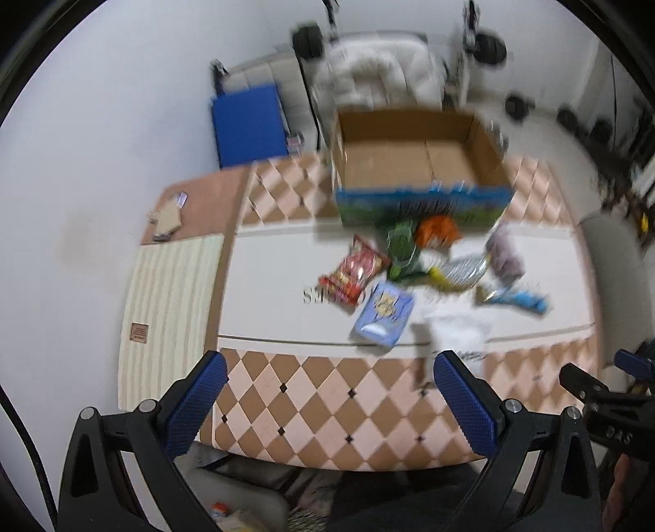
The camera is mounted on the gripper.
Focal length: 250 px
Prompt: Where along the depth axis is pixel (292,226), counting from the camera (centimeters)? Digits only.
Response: 48

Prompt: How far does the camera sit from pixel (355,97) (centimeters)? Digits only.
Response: 79

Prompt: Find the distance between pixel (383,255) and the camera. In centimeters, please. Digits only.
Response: 42

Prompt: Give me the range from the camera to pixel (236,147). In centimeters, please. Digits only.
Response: 84

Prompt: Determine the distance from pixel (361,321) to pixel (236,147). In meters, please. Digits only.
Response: 0.84

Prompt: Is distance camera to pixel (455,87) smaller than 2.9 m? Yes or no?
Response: yes

